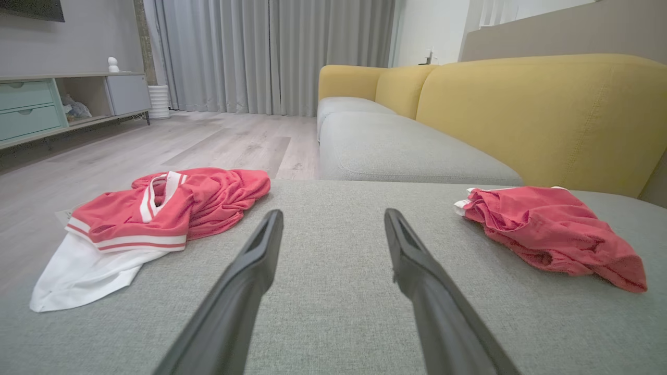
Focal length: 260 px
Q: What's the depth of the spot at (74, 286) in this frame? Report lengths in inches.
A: 8.5 in
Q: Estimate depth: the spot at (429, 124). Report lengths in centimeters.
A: 145.3 cm
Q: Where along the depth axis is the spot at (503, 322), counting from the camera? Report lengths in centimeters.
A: 21.3 cm
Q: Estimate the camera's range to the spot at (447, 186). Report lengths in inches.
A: 19.1 in
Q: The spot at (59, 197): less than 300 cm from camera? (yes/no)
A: Yes
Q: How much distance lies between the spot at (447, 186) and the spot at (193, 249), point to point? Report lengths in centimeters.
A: 43.3 cm
